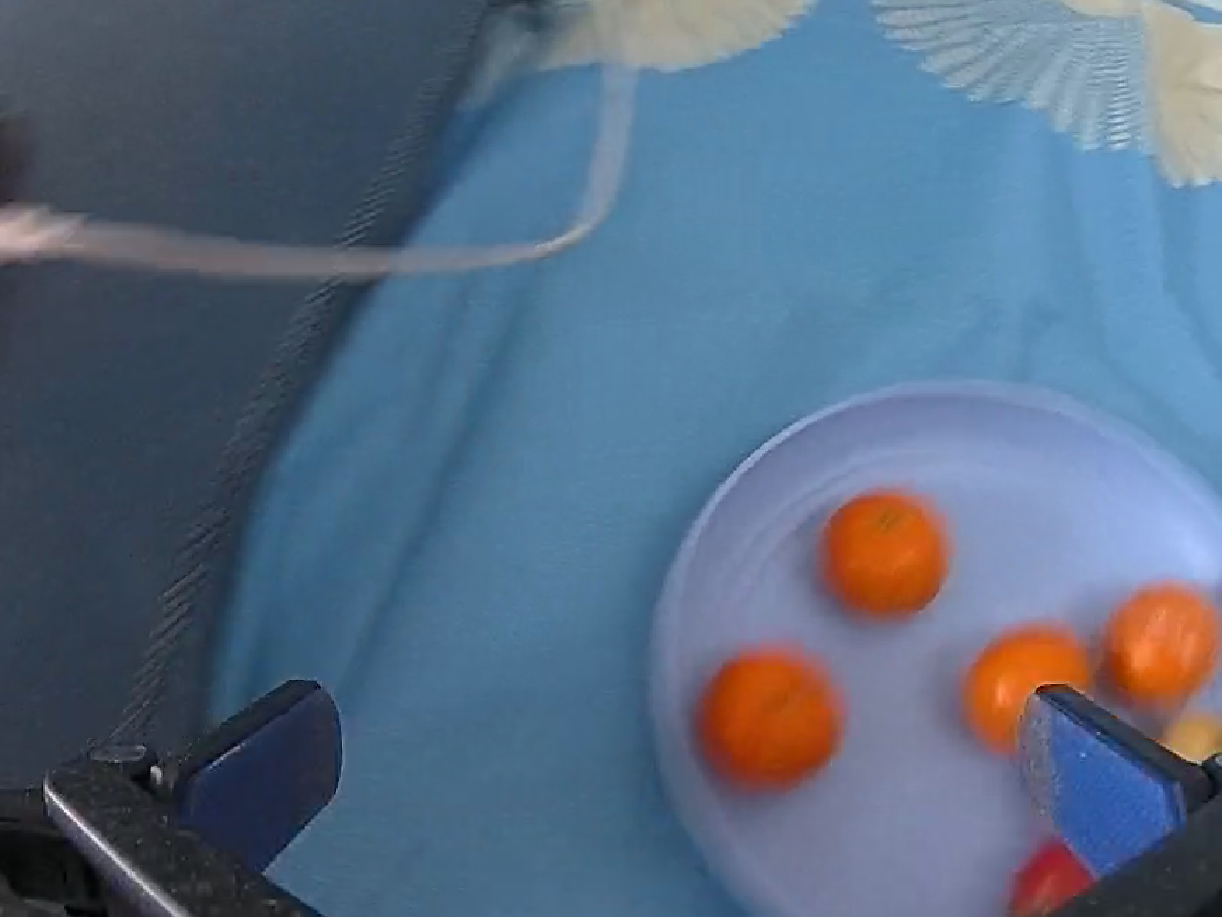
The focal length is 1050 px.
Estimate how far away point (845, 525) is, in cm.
29.6
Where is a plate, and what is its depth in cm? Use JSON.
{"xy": [882, 867], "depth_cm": 25.9}
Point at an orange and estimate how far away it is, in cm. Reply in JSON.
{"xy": [882, 544], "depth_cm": 29.2}
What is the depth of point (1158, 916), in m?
0.068
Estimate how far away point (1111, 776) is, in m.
0.108
